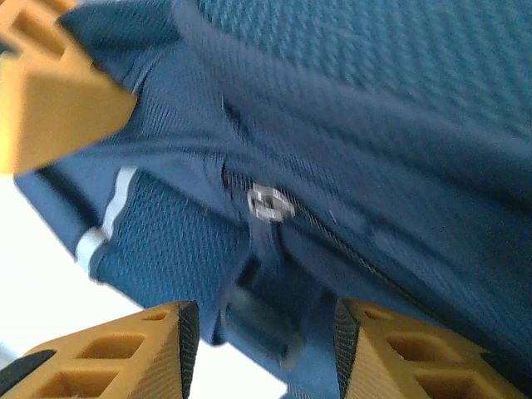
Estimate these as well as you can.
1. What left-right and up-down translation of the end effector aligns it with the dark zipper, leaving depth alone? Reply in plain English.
Roughly 1.0 centimetres left and 3.7 centimetres up.
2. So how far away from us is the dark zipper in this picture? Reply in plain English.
It's 9.3 centimetres away.
